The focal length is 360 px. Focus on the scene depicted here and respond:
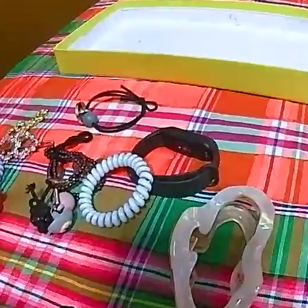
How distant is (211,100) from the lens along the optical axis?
31.1cm

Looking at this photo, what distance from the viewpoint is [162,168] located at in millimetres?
261

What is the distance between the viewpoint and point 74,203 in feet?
0.805

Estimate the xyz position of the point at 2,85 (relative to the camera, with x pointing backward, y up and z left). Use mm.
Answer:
(-415, 90, 189)

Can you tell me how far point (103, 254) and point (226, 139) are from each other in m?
0.127

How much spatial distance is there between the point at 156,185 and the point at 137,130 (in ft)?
0.251

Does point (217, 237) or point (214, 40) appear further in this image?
point (214, 40)

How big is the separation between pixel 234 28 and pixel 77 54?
189 mm

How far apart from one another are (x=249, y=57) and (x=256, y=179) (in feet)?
0.564

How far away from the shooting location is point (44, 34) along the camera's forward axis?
989mm

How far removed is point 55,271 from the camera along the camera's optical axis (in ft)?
0.697

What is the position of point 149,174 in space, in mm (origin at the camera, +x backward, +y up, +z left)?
(-228, -13, 3)

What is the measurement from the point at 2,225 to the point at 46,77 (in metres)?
0.207

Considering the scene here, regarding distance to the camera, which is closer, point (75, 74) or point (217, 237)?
point (217, 237)

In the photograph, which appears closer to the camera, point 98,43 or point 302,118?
point 302,118

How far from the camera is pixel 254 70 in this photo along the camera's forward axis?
0.952 ft

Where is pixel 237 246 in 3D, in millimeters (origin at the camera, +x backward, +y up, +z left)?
(-202, -54, -49)

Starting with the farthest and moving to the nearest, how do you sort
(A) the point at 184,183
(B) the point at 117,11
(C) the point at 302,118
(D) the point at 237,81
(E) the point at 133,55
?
(B) the point at 117,11 > (E) the point at 133,55 > (D) the point at 237,81 > (C) the point at 302,118 > (A) the point at 184,183

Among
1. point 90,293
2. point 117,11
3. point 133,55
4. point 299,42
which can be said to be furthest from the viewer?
point 117,11

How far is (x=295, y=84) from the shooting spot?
0.281 metres

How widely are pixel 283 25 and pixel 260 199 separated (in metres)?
0.285

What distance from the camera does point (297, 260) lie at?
0.187 metres

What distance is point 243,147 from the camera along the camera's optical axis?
0.856 feet
